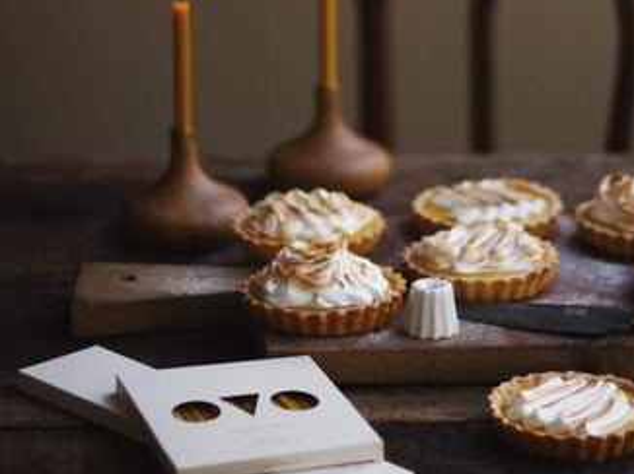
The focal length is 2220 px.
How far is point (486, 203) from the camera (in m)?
1.557
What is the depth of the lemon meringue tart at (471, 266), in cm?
141.0
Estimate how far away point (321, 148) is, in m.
1.650
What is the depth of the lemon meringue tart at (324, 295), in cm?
134.0
